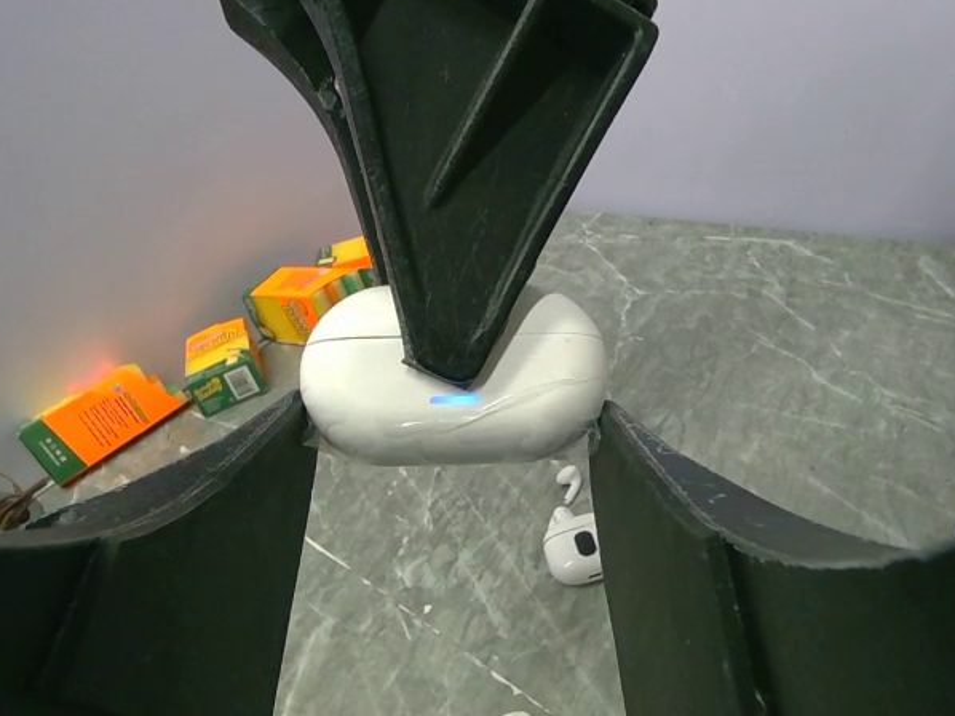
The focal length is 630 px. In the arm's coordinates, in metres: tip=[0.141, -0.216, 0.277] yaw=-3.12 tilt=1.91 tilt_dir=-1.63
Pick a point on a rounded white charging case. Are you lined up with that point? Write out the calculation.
Rounded white charging case: pixel (384, 413)
Spot straight below the gripper: (458, 410)
Offset right in the image ≈ -0.011 m
Offset up in the image ≈ -0.019 m
Image right, in the arm's axes = (cos(yaw), sin(yaw)) = (cos(-3.12), sin(-3.12)) = (-1.000, -0.022)
Image up, in the arm's axes = (-sin(yaw), cos(yaw)) = (0.022, -1.000)
Move = offset right · image right + offset up · image up = -0.011 · (-1.000, -0.022) + (-0.019) · (0.022, -1.000) = (0.011, 0.019) m
Target = tip + move = (0.141, -0.216) + (0.011, 0.019) = (0.152, -0.197) m
Length of the move = √(0.011² + 0.019²) = 0.022 m
Lined up (within 0.02 m)? 0.022 ≥ 0.02, so no
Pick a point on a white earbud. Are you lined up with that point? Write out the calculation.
White earbud: pixel (569, 477)
Spot straight below the gripper: (458, 410)
Offset right in the image ≈ 0.016 m
Offset up in the image ≈ 0.236 m (measured parallel to the ground, though from here the point appears below the landing spot)
Image right, in the arm's axes = (cos(yaw), sin(yaw)) = (cos(-3.12), sin(-3.12)) = (-1.000, -0.022)
Image up, in the arm's axes = (-sin(yaw), cos(yaw)) = (0.022, -1.000)
Move = offset right · image right + offset up · image up = 0.016 · (-1.000, -0.022) + 0.236 · (0.022, -1.000) = (-0.011, -0.236) m
Target = tip + move = (0.141, -0.216) + (-0.011, -0.236) = (0.130, -0.452) m
Length of the move = √((-0.011)² + (-0.236)²) = 0.236 m
Lined up (within 0.02 m)? 0.236 ≥ 0.02, so no
